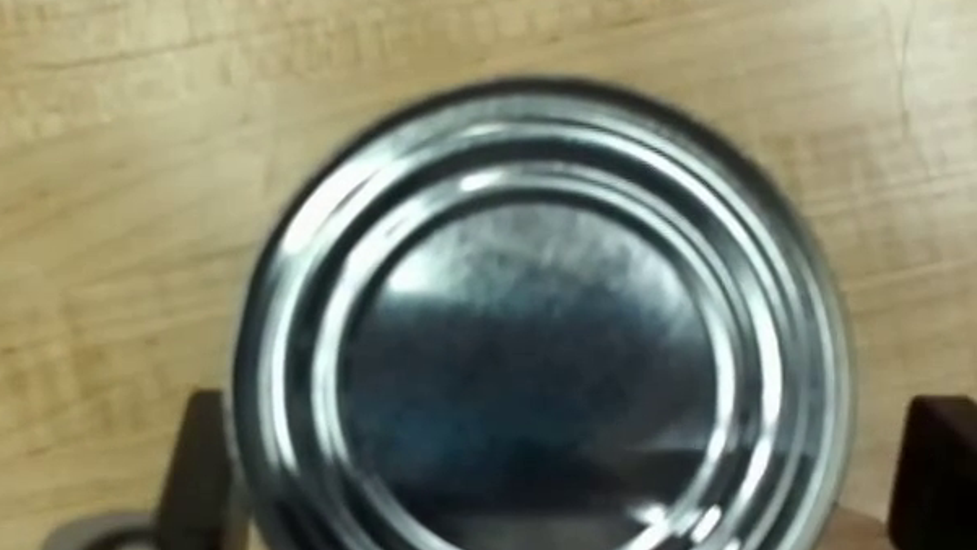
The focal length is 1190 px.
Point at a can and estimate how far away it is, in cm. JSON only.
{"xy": [584, 534], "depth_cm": 13.9}
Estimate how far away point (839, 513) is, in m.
0.205
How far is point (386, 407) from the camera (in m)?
0.139
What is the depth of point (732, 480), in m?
0.137
